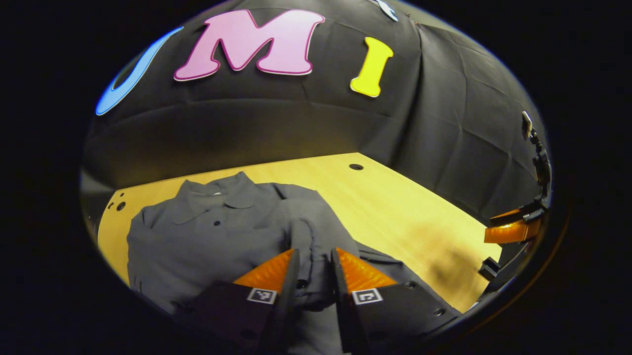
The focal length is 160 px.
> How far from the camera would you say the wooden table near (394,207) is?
357mm
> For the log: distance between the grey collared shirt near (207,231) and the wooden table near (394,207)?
420mm
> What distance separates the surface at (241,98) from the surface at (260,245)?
378mm
